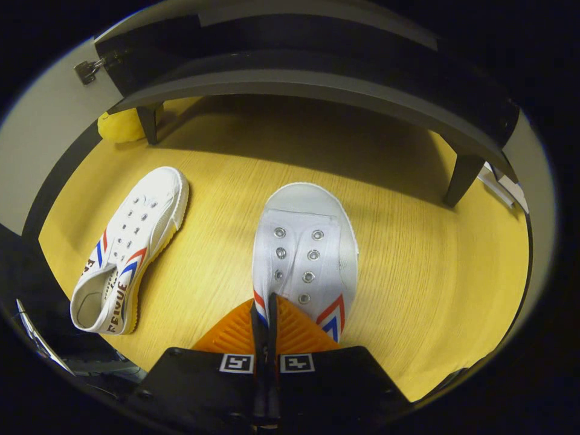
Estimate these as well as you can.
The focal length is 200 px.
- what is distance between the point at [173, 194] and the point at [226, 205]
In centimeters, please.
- 5.7 cm
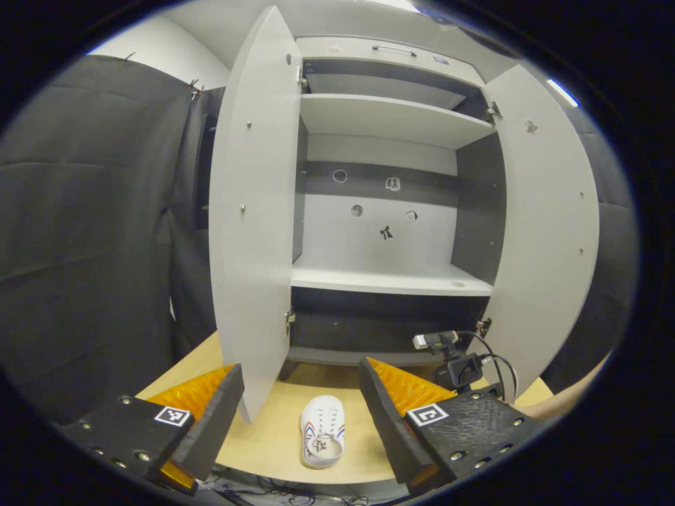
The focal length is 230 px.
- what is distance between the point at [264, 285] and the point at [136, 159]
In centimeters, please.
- 81.6 cm
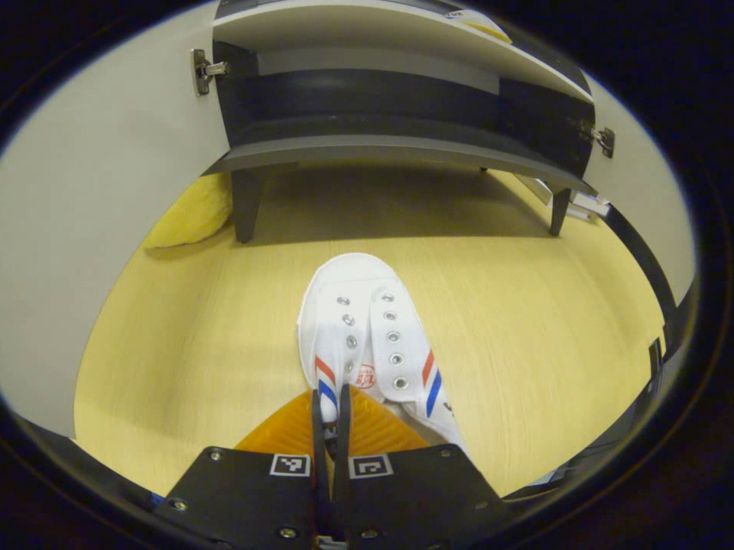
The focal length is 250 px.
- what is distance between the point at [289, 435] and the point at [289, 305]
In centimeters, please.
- 14.5 cm
